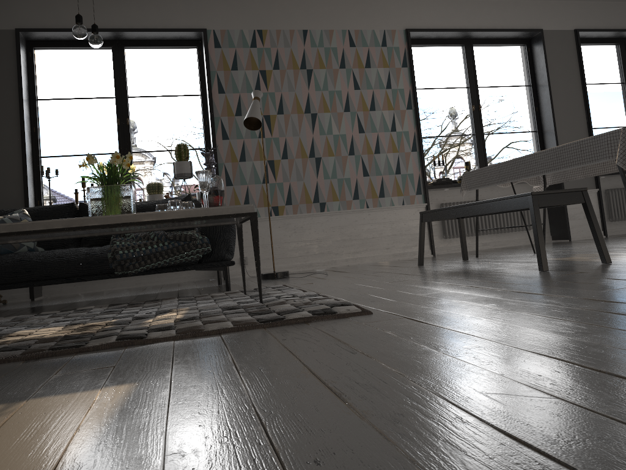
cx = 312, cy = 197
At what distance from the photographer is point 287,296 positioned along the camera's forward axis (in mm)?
2795

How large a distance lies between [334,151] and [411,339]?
4517mm

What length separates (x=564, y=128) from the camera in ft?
21.8

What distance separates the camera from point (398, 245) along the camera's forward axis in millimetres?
5977

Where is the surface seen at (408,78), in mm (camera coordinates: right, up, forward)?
(1100, 1377, 6216)

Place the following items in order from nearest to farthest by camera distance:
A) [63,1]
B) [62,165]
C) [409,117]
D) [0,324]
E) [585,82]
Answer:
[0,324] < [63,1] < [409,117] < [585,82] < [62,165]

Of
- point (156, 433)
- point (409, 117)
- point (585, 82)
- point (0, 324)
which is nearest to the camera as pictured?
point (156, 433)

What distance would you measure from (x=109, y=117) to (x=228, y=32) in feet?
105

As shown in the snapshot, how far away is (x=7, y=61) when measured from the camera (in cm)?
523

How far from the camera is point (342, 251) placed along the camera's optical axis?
5818mm

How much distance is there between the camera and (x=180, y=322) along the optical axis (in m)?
2.16

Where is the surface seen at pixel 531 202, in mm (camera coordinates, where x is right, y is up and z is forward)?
(1272, -28, 3149)

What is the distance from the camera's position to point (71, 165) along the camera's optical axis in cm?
3428

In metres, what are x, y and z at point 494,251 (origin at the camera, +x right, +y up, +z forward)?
(1.92, -0.57, 5.71)

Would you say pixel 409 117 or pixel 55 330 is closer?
pixel 55 330

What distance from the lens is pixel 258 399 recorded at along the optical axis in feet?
3.45

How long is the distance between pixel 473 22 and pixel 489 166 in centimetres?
270

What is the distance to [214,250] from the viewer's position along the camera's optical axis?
3.88 metres

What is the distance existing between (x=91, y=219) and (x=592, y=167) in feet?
12.9

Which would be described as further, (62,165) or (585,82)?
(62,165)

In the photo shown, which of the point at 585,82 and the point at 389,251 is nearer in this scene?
the point at 389,251

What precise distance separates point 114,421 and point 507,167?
3.88m

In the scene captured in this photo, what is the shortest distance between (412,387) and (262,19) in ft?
17.7
